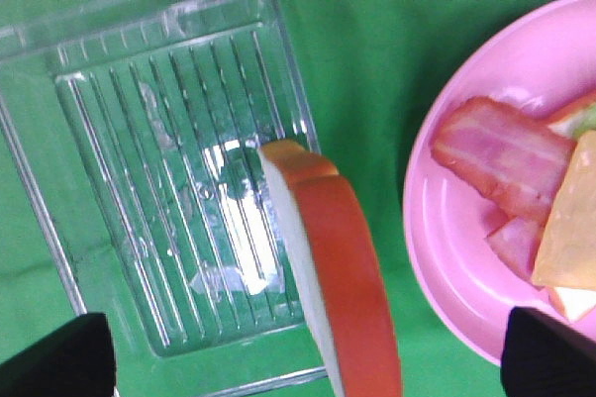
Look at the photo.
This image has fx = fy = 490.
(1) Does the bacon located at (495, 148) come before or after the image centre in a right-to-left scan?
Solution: Before.
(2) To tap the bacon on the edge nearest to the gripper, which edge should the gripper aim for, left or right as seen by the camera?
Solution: Left.
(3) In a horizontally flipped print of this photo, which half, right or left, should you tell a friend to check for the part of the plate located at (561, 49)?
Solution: Left.
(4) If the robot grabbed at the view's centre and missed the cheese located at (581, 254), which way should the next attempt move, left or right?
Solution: Right.
